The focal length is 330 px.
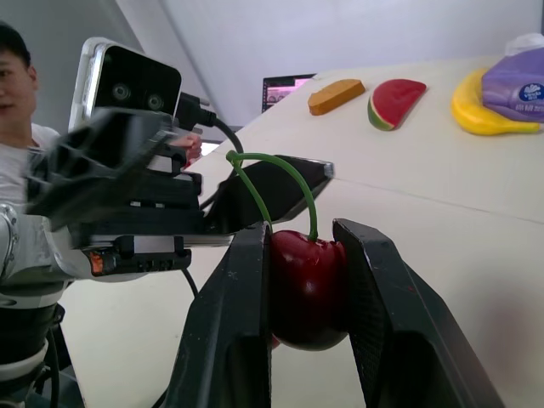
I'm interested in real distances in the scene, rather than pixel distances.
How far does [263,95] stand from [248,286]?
1170 mm

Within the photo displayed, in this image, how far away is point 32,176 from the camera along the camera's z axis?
0.12m

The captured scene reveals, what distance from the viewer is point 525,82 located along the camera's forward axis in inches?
14.92

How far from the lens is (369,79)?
712mm

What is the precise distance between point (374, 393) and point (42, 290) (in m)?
0.25

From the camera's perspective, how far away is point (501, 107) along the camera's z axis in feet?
1.33

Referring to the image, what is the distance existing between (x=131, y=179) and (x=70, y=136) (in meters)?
0.03

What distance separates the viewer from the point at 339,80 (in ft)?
2.56

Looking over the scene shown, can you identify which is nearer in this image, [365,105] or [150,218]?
[150,218]

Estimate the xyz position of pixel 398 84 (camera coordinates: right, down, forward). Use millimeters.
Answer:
(212, -196, 555)

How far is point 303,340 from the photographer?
82mm

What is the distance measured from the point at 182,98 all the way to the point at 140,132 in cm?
10.8

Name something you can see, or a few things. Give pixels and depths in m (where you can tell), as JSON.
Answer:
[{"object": "thin green forked stem", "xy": [293, 175]}, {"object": "pale cream table", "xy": [476, 229]}, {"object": "yellow banana", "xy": [471, 108], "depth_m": 0.433}, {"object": "white shirt", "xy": [13, 162]}, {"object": "open laptop", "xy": [284, 85], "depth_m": 1.083}, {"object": "dark red glossy cherry", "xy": [308, 290], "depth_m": 0.079}]

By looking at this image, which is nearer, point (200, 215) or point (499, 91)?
point (200, 215)

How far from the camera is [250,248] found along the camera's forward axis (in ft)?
0.26

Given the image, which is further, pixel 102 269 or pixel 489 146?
pixel 489 146

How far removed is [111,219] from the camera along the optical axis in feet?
0.45

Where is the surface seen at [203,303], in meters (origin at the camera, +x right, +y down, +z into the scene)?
(-0.013, 0.019, 0.065)
